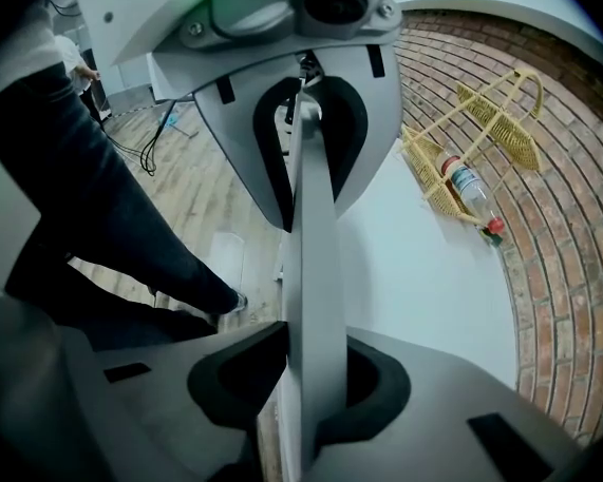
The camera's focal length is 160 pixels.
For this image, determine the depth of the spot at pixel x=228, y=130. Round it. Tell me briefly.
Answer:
3 inches.
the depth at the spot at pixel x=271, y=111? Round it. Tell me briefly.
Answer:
Estimated at 3 inches.
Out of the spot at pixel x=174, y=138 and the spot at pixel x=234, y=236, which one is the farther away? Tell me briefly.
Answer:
The spot at pixel x=174, y=138, it's more distant.
